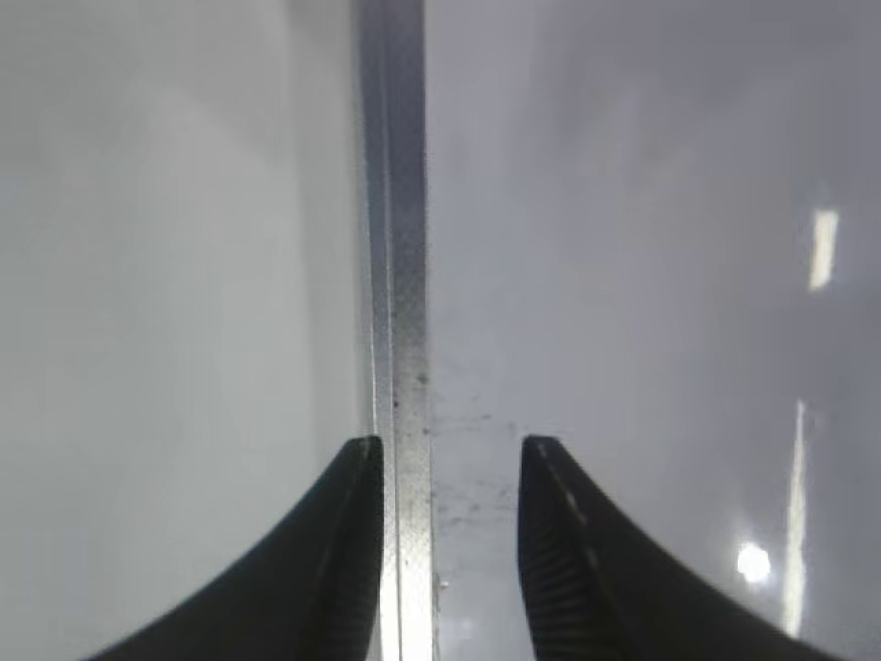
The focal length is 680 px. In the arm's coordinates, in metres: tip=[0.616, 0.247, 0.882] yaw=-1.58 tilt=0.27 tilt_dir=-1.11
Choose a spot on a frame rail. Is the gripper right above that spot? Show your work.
Frame rail: at (395, 276)
Spot straight below the gripper: (385, 365)
Error right in the image ~ 0.004 m
Error up in the image ~ 0.026 m
Image right, in the arm's axes = (cos(yaw), sin(yaw)) = (cos(-1.58), sin(-1.58)) = (-0.009, -1.000)
Image up, in the arm's axes = (-sin(yaw), cos(yaw)) = (1.000, -0.009)
Move = error right * image right + error up * image up = 0.004 * (-0.009, -1.000) + 0.026 * (1.000, -0.009) = (0.026, -0.004) m
Target = tip + move = (0.616, 0.247) + (0.026, -0.004) = (0.642, 0.243) m
Length of the move = sqrt(0.026**2 + (-0.004)**2) = 0.026 m
Lined up (within 0.02 m)? 0.026 >= 0.02, so no
